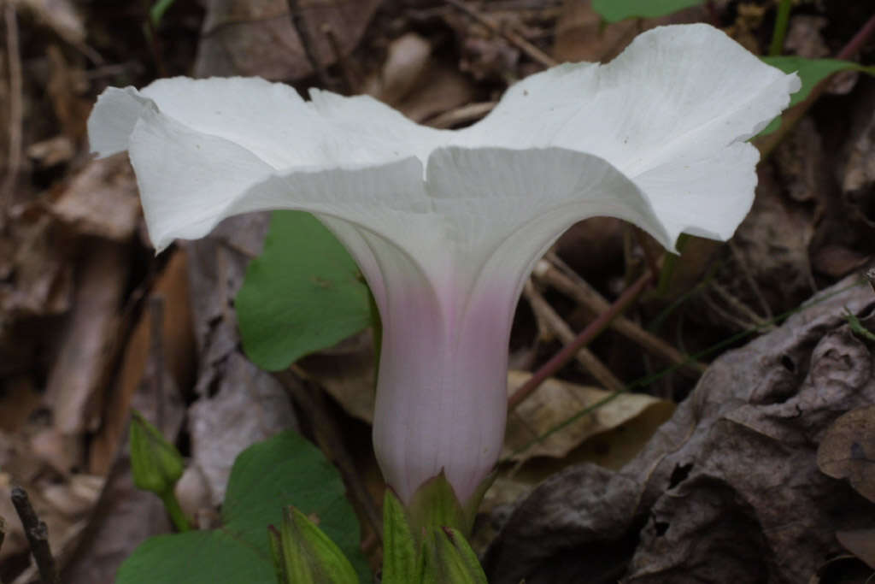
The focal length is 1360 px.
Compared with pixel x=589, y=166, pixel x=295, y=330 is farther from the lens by 47 mm.
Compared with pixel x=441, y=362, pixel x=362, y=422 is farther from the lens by 47 mm.
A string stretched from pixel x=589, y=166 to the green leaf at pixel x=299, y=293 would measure 60 mm.
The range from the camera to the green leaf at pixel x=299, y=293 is 169 mm.
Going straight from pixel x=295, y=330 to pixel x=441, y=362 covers 35 mm.
